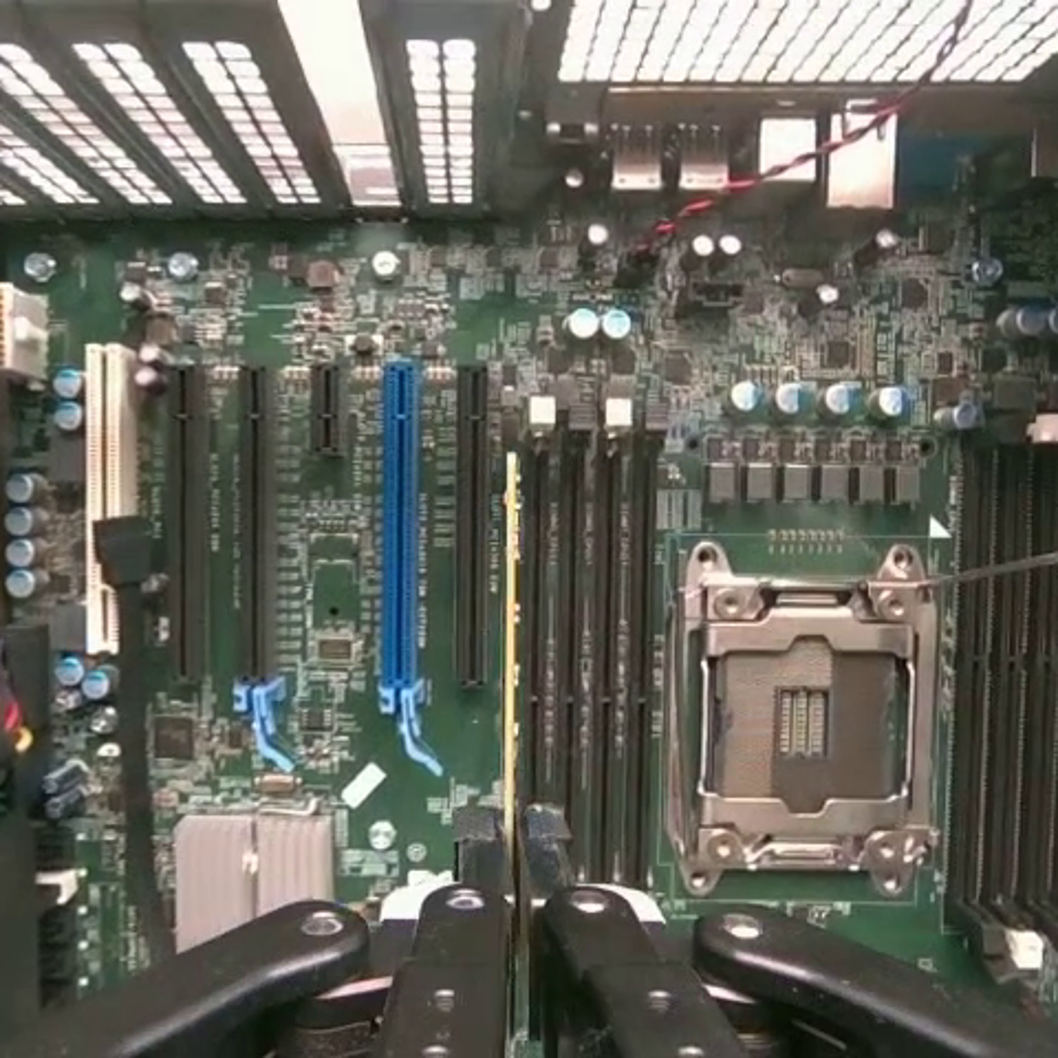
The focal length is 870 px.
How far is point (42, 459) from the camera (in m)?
0.252
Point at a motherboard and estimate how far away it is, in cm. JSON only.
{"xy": [750, 424], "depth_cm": 24.7}
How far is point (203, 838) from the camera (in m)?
0.247
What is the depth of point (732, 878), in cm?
25.2
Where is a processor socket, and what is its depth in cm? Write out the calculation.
Location: (799, 748)
Edges: (801, 580), (801, 869)
Apparent span = 869 - 580 = 289 px
Physical span ≈ 8.3 cm
Distance from the camera = focal length × physical span / apparent span = 870 × 8.3 / 289 = 25.0 cm
